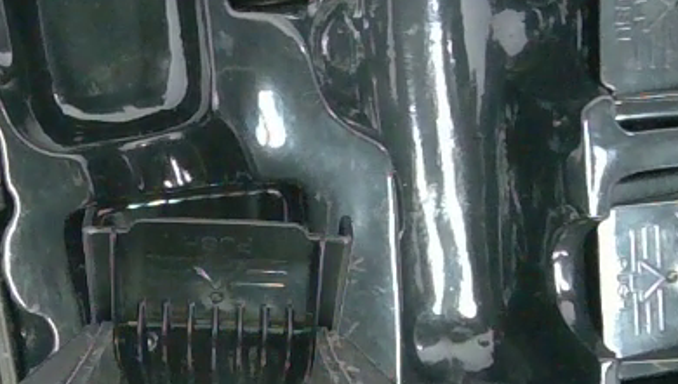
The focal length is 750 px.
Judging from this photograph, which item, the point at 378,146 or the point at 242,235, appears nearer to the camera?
the point at 242,235

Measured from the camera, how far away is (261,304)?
148mm

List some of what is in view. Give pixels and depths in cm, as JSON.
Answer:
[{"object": "comb guard", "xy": [216, 294], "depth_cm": 14.6}]

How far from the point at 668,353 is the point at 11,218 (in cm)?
15.5

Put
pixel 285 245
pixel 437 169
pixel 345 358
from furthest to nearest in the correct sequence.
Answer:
pixel 437 169 > pixel 285 245 > pixel 345 358

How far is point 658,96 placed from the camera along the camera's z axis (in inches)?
7.00

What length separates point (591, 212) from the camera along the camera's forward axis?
0.581 ft

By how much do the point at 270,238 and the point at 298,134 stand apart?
27 millimetres

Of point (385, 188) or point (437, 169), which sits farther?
point (437, 169)

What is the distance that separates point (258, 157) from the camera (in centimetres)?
15.9

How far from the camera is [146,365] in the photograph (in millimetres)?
149

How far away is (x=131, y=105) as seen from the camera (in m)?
0.17

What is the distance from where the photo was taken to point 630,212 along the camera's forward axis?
0.18 metres

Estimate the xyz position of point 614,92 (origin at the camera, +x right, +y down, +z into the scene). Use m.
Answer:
(0.059, -0.021, 0.177)

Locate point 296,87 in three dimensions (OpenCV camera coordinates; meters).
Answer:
(-0.010, -0.022, 0.160)

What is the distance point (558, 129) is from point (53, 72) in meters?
0.12

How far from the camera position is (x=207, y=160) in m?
0.16
